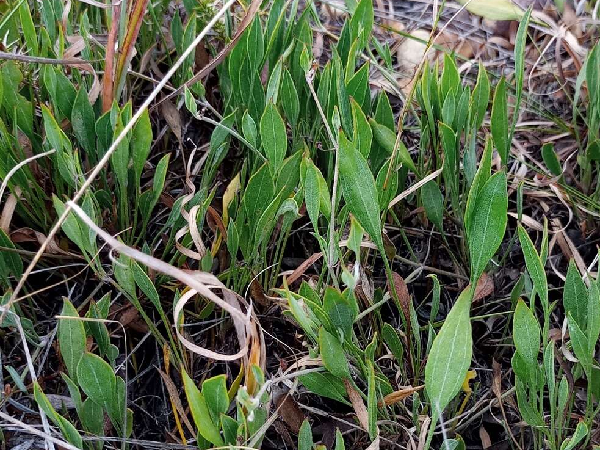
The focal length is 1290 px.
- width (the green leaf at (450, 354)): 23 mm.
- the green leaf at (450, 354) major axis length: 70 mm.
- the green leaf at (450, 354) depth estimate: 696 mm.
